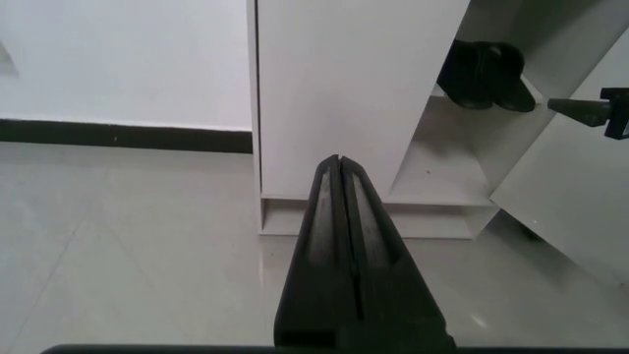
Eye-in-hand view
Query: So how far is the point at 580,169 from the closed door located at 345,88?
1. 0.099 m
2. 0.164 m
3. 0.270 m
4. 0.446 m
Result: 4
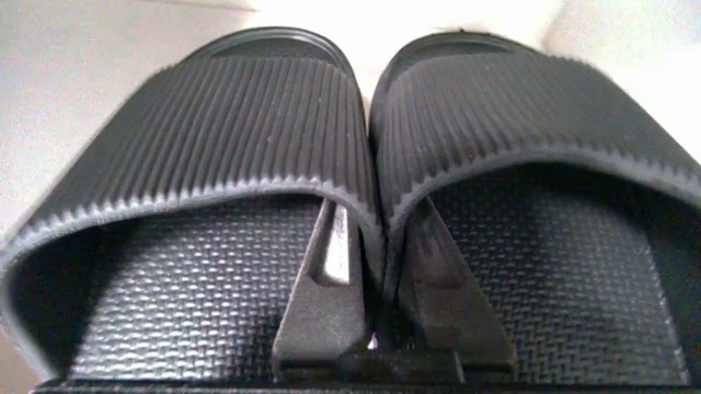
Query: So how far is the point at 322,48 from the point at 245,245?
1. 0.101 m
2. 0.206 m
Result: 1
